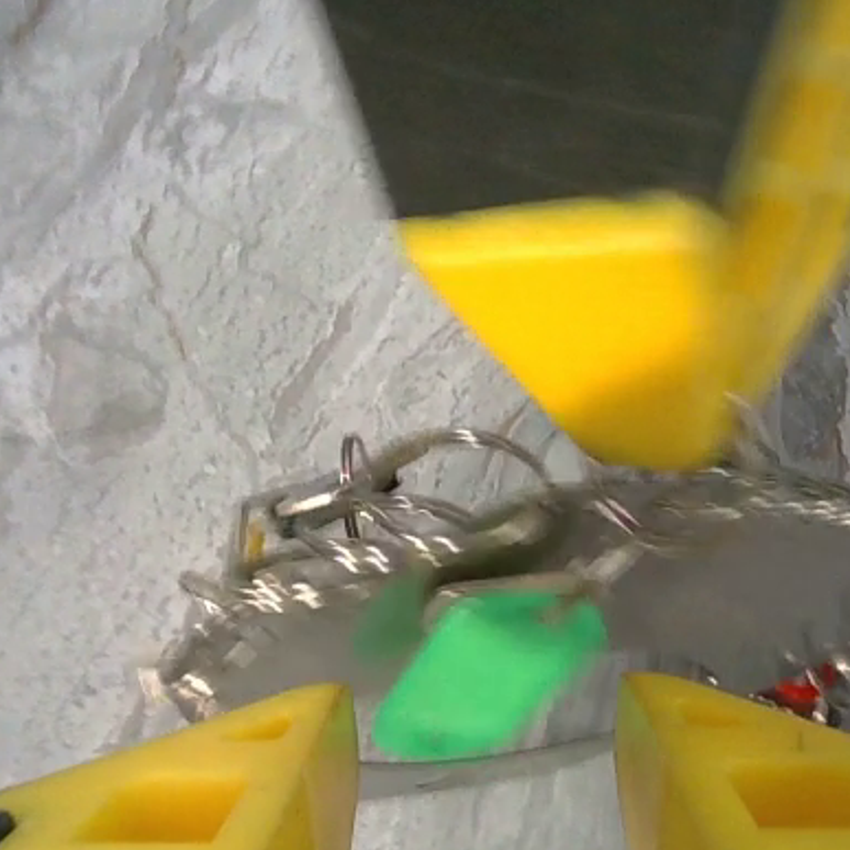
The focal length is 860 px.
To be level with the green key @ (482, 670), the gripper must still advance 13 millimetres.
